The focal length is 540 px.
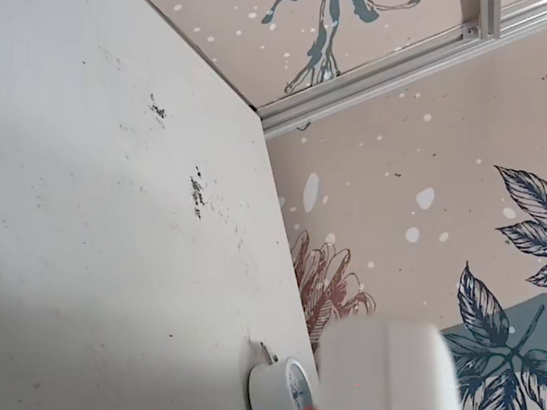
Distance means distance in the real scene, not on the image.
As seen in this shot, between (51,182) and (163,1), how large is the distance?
393mm

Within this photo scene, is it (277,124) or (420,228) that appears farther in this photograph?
(277,124)

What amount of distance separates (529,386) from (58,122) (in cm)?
67.8

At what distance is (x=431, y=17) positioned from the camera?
2.824 ft

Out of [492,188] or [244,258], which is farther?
[492,188]

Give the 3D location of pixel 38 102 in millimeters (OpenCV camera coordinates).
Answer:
(-165, -67, 438)

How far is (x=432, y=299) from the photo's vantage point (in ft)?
2.69

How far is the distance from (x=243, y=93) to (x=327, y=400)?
0.91 m

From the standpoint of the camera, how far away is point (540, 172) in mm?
796

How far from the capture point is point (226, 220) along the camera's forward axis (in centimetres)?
68.0

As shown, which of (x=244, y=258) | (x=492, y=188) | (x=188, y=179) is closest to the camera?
(x=188, y=179)

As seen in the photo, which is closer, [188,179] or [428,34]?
[188,179]

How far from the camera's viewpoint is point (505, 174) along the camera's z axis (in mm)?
819

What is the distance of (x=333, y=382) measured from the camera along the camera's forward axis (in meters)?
0.06

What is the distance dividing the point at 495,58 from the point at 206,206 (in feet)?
1.82

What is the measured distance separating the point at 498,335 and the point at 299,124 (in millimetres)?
488

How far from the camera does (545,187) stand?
0.79 m

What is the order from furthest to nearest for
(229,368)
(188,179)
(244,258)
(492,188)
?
(492,188), (244,258), (188,179), (229,368)

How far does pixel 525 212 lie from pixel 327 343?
0.82m

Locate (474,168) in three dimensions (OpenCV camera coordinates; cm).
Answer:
(33.0, -5.5, 84.4)

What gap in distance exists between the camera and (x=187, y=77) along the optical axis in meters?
0.72

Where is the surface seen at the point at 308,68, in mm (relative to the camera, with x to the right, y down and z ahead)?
(67, -209, 926)

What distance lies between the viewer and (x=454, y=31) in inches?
35.14
